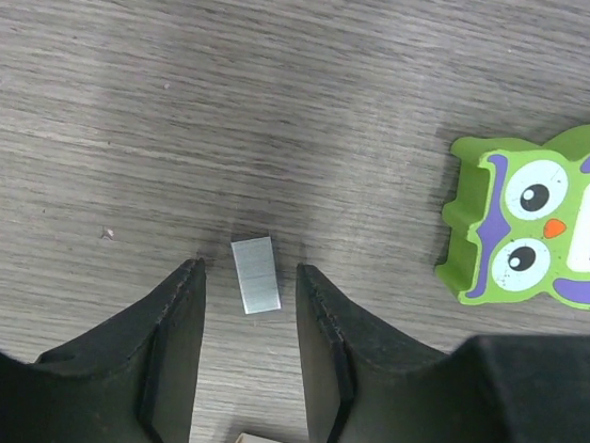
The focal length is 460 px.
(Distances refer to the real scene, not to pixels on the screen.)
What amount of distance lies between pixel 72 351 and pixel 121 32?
0.089 meters

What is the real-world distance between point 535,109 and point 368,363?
112 millimetres

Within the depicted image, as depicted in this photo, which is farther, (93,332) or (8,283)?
(8,283)

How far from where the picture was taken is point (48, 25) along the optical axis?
120 mm

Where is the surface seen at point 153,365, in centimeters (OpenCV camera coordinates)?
(-2.3, 2.4, 7.4)

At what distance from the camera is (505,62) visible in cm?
13.9

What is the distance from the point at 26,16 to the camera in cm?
11.9

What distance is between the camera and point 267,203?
0.146m

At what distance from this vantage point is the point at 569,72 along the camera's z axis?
142mm

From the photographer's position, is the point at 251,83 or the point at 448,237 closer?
the point at 251,83

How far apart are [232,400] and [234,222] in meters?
0.072

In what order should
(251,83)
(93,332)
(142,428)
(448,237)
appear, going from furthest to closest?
(448,237) > (251,83) > (93,332) > (142,428)

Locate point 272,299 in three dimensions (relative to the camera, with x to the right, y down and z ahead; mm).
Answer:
(-8, 26, 154)

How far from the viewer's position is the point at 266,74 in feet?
0.433

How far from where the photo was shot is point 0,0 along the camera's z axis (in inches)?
4.59

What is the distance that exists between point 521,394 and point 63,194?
0.451ft

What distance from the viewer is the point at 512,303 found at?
0.169 m

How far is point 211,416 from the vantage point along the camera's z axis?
0.570ft

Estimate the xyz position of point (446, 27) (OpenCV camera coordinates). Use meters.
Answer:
(0.042, -0.055, 0.133)

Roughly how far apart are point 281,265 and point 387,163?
47mm

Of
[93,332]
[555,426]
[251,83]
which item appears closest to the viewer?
[555,426]

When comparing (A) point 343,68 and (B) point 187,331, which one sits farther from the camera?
(A) point 343,68

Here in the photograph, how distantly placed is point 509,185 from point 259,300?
83mm
